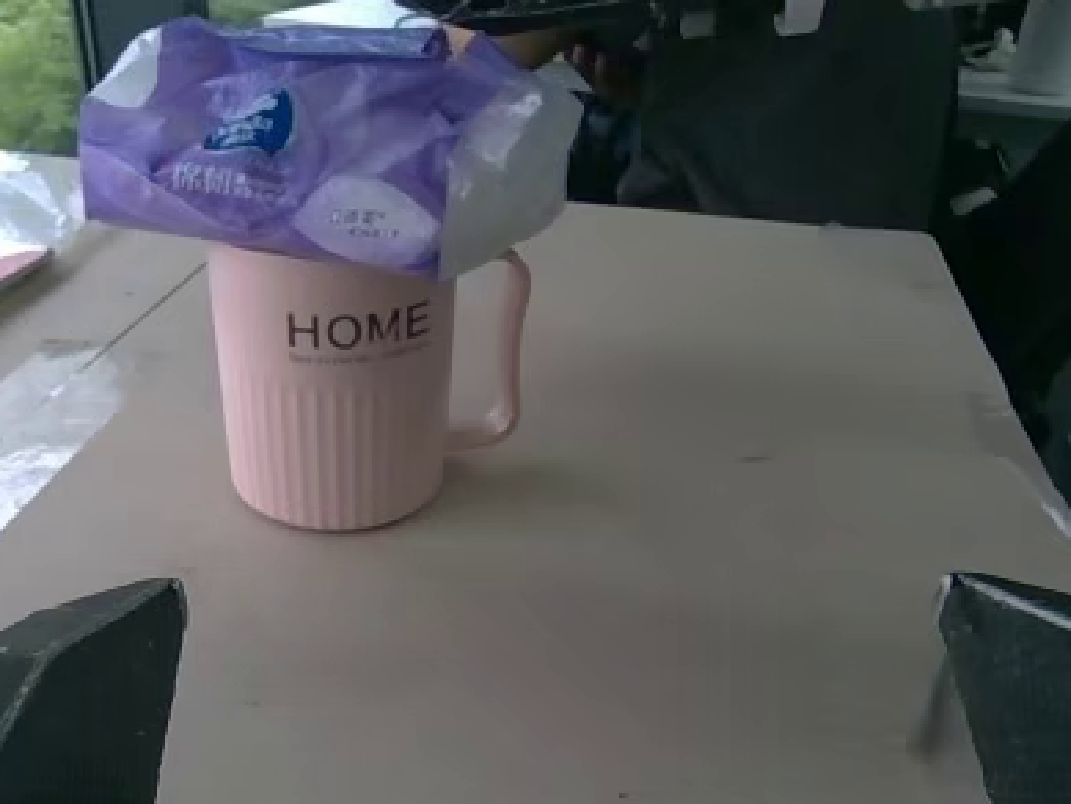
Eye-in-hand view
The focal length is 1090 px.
If the gripper ignored the item closer to the image's bottom edge, which of the purple plastic wrapper or the mug would it pick?
(A) the mug
(B) the purple plastic wrapper
(B)
A person stands in front of the camera, facing it. Which of their hands, left or right, is farther from the mug?
(A) left
(B) right
(A)
If this photo were rotated 180 degrees, which would then sit nearer the top edge, the purple plastic wrapper or the mug?
(A) the mug
(B) the purple plastic wrapper
(A)
